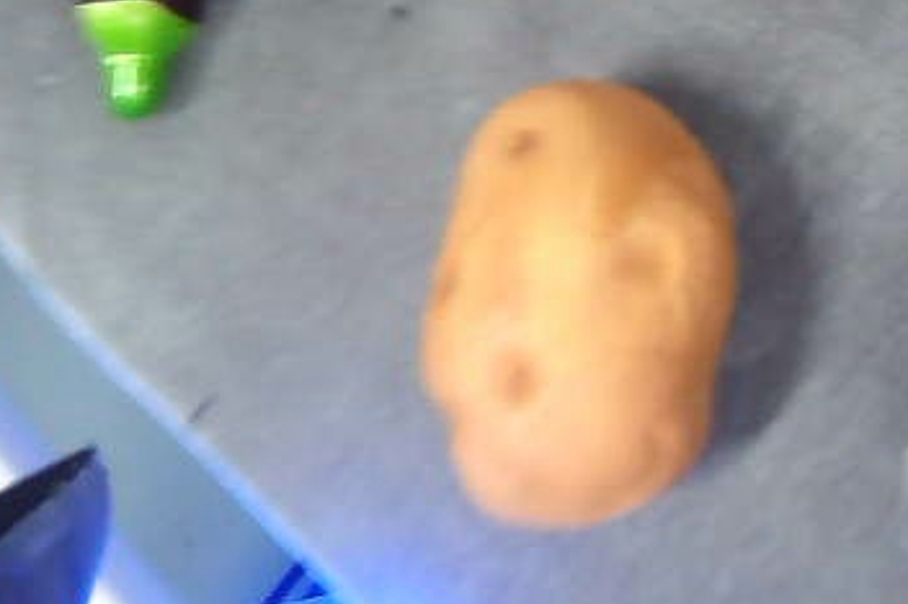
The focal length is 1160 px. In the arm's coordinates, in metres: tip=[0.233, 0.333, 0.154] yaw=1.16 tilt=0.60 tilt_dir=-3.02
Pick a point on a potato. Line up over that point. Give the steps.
Potato: pixel (586, 272)
Going straight down, the gripper lands at: (700, 454)
Offset right in the picture ~ -0.017 m
Offset up in the picture ~ 0.034 m
Picture right, in the arm's axes = (cos(yaw), sin(yaw)) = (cos(1.16), sin(1.16)) = (0.399, 0.917)
Picture up, in the arm's axes = (-sin(yaw), cos(yaw)) = (-0.917, 0.399)
Move = offset right * picture right + offset up * picture up = -0.017 * (0.399, 0.917) + 0.034 * (-0.917, 0.399) = (-0.038, -0.002) m
New position = tip + move = (0.233, 0.333) + (-0.038, -0.002) = (0.195, 0.331) m
Distance to move = sqrt((-0.038)**2 + (-0.002)**2) = 0.038 m
Lined up before moving (within 0.02 m)? 0.038 >= 0.02, so no
